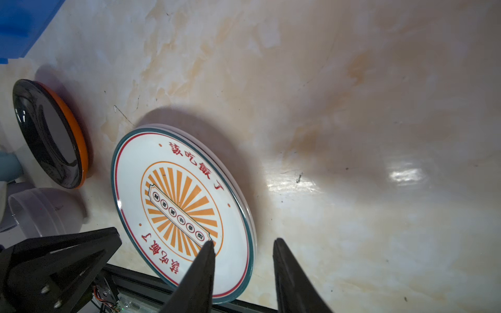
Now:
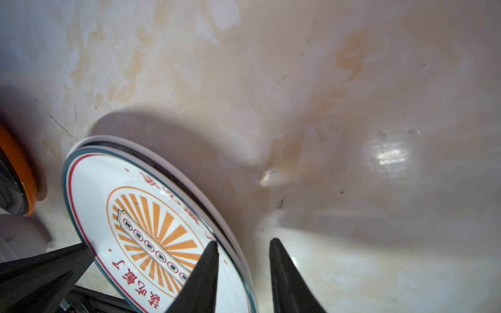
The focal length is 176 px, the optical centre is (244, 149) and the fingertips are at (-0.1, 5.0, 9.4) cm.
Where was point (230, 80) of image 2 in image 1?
[268, 82]
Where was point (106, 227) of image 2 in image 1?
[138, 203]
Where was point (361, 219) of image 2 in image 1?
[362, 191]
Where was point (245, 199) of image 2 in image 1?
[271, 175]
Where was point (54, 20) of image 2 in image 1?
[136, 33]
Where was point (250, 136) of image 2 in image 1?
[279, 124]
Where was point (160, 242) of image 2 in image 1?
[183, 207]
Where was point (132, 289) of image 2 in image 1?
[156, 258]
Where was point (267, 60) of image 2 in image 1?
[297, 69]
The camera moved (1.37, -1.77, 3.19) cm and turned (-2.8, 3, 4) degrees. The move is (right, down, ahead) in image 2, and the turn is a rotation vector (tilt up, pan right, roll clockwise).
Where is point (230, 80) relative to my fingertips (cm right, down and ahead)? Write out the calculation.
In image 1: (268, 82)
Lens distortion: small
With the camera's turn undone = (268, 82) rotated by (2.8, -3, -4) degrees = (254, 71)
Parallax in x = 254 - 230 = 24 px
Pixels from centre = 254 - 244 = 10 px
Depth = (focal length × move right - pixels from centre × move ahead) / parallax = (176 × 1.37 - 10 × 3.19) / 24 = (241.12 - 31.9) / 24 = 209.22 / 24 = 8.7 cm
Right of the camera ≈ -0.7 cm
Down from the camera ≈ -3.2 cm
Offset = (right, down, depth) - fingertips = (-0.7, -3.2, 8.7) - (-0.1, 5.0, 9.4) = (-0.6, -8.2, -0.7) cm
Between the fingers? no
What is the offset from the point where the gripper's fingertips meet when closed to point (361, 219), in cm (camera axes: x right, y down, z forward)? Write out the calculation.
In image 1: (362, 191)
Lens distortion: small
With the camera's turn undone = (362, 191) rotated by (2.8, -3, -4) degrees = (350, 173)
Parallax in y = 173 - 219 = -46 px
Pixels from centre = 173 - 149 = 24 px
Depth = (focal length × move down - pixels from centre × move ahead) / parallax = (176 × (-1.77) - 24 × 3.19) / (-46) = (-311.52 - 76.56) / (-46) = -388.08 / (-46) = 8.4 cm
Right of the camera ≈ 5.7 cm
Down from the camera ≈ 3.2 cm
Offset = (right, down, depth) - fingertips = (5.7, 3.2, 8.4) - (-0.1, 5.0, 9.4) = (5.8, -1.8, -1.0) cm
Between the fingers? no
